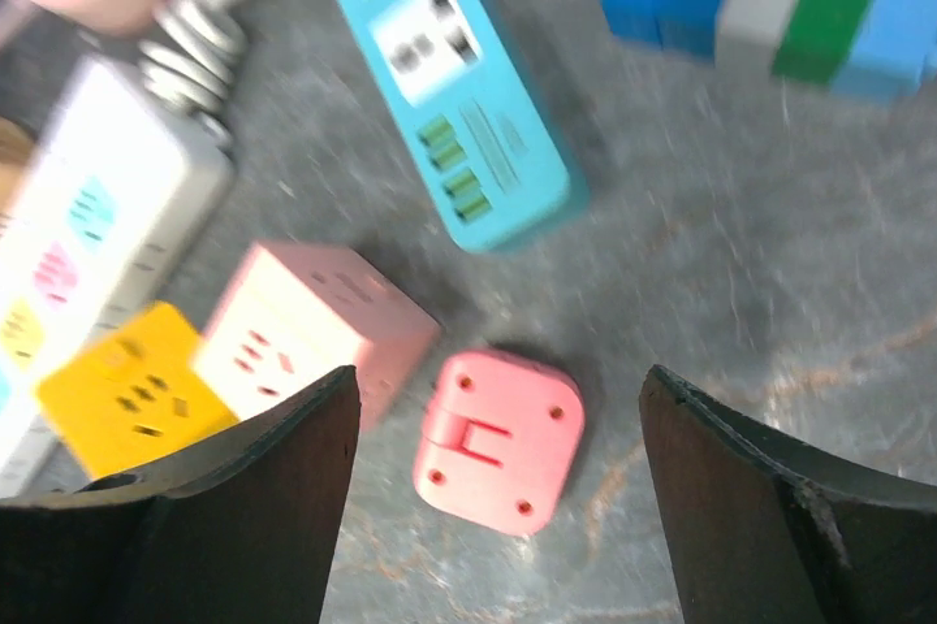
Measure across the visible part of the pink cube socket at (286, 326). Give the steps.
Real size ≈ 7.7 cm
Edges: (228, 285), (391, 402)
Size in pixels = √((391 - 228)² + (402 - 285)²) = 201 px
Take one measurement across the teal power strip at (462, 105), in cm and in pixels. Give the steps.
Real size ≈ 4.8 cm
Edges: (402, 137), (520, 77)
Size in pixels = √((520 - 402)² + (137 - 77)²) = 132 px
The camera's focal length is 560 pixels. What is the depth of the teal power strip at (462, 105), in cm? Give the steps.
Distance from the camera = focal length · real size / size in pixels = 560 · 4.8 / 132 = 20.4 cm
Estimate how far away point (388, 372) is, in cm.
21.9
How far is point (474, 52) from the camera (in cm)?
19.6
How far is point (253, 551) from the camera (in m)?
0.09
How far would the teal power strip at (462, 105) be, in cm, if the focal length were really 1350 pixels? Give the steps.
Distance from the camera = focal length · real size / size in pixels = 1350 · 4.8 / 132 = 49.1 cm
